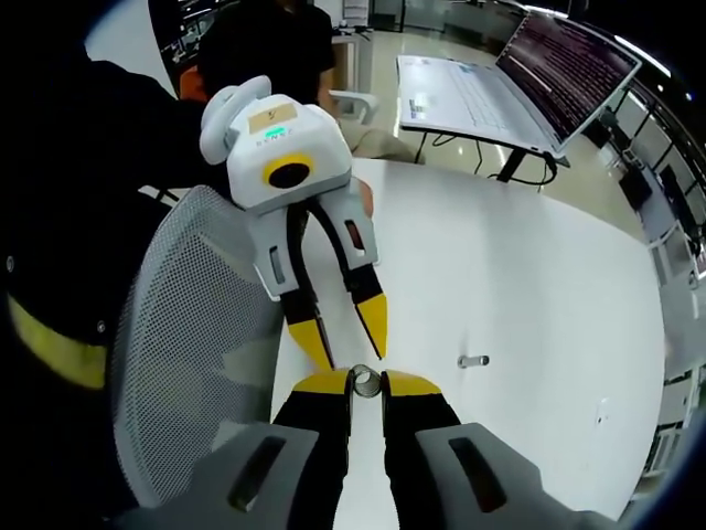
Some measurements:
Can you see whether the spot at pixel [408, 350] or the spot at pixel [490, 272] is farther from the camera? the spot at pixel [490, 272]
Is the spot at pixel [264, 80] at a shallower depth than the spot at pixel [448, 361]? yes
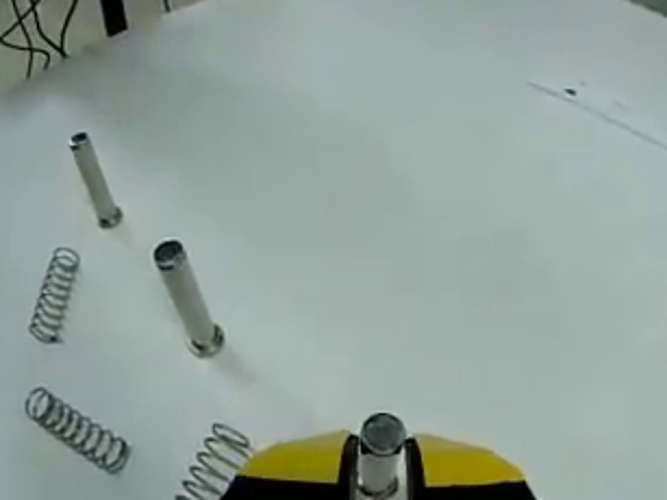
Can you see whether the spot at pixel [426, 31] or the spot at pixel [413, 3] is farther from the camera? the spot at pixel [413, 3]
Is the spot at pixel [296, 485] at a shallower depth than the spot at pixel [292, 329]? yes
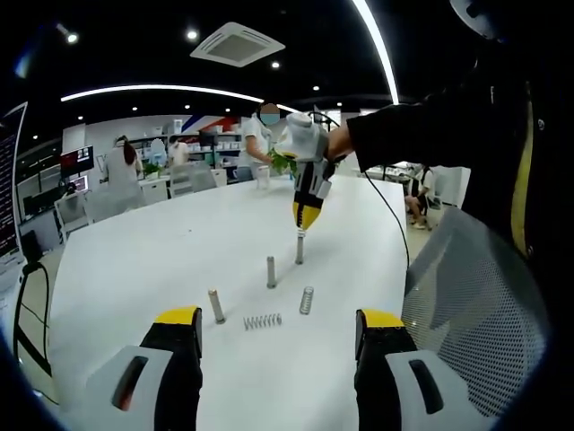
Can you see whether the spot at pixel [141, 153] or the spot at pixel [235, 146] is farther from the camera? the spot at pixel [235, 146]
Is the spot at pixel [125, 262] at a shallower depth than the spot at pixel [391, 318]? no
